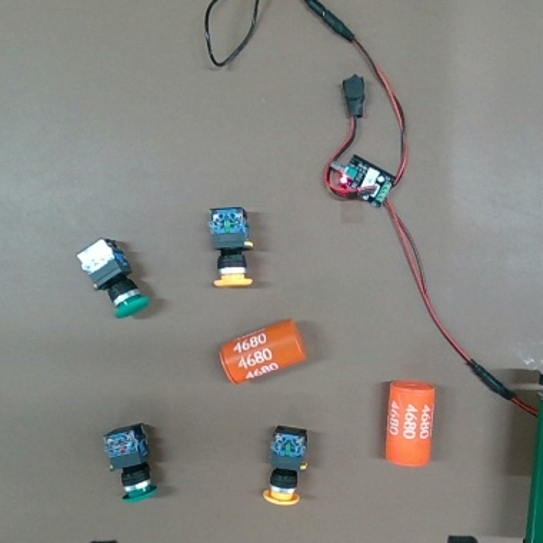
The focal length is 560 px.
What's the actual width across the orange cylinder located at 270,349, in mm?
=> about 43 mm
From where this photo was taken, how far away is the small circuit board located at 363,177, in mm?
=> about 556 mm
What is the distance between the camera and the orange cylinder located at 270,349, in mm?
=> about 552 mm
